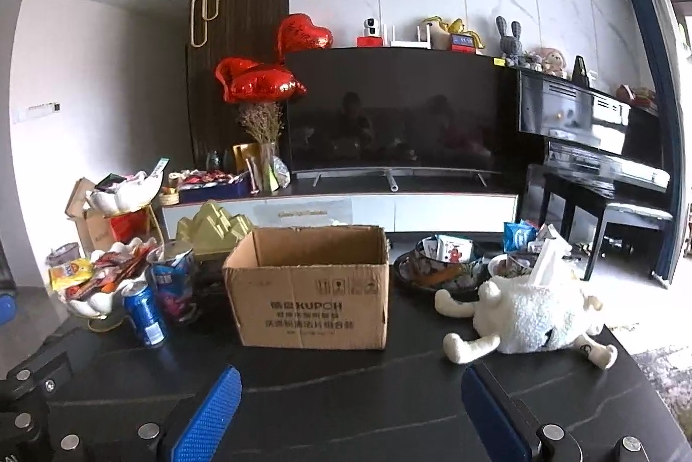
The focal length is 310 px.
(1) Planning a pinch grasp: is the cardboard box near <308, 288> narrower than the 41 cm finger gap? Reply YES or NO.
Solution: YES
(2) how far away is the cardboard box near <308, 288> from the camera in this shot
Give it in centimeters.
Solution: 42.8 cm or so.
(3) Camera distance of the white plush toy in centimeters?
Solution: The white plush toy sits about 42.0 cm away.
